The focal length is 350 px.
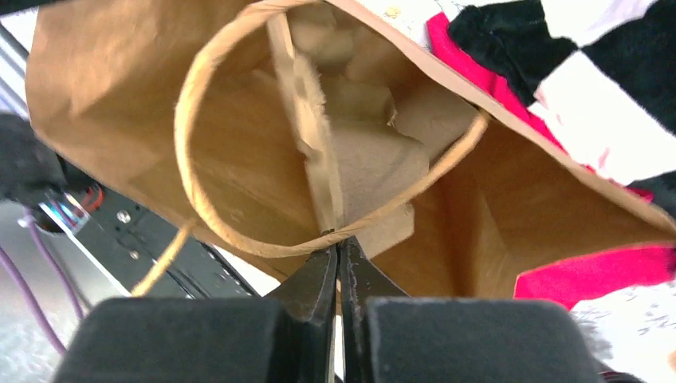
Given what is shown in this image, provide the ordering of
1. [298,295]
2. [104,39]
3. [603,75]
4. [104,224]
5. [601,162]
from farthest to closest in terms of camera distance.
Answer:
1. [104,224]
2. [601,162]
3. [603,75]
4. [104,39]
5. [298,295]

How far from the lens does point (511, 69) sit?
0.41 metres

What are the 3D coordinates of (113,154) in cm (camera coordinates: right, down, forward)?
(-12.7, -2.3, 19.0)

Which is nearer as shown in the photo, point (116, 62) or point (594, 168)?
point (116, 62)

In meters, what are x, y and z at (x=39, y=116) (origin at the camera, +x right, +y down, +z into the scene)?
(-0.153, -0.040, 0.172)

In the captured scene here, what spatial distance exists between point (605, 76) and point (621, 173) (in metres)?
0.11

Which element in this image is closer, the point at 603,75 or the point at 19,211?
the point at 603,75

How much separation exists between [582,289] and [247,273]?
1.370 feet

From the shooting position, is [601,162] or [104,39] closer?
[104,39]

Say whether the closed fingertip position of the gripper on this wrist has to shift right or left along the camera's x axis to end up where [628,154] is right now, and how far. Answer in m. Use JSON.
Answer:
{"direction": "right", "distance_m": 0.294}

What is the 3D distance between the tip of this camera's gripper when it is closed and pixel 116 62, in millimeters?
160

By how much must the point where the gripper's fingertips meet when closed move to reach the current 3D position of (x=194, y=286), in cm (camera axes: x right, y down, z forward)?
(-20.0, 10.5, 31.9)

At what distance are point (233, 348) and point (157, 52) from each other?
0.22 meters

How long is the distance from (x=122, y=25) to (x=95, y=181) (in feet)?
1.14

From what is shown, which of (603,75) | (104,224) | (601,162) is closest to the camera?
(603,75)

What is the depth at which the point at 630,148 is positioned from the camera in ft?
1.12

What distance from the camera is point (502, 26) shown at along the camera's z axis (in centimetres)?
42.3

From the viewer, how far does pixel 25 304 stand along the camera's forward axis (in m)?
0.48

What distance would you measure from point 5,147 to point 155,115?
0.24 metres

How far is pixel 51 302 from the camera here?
0.48 meters

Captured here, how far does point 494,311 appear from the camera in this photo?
0.03 metres

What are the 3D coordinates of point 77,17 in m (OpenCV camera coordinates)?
(-0.129, -0.087, 0.167)

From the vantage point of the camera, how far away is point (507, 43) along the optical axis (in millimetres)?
414

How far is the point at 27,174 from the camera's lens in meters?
0.34

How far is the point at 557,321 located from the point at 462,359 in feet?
0.03

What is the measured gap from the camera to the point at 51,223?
18.64 inches

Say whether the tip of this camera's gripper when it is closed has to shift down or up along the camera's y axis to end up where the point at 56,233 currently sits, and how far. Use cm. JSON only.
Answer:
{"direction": "down", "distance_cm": 3.4}
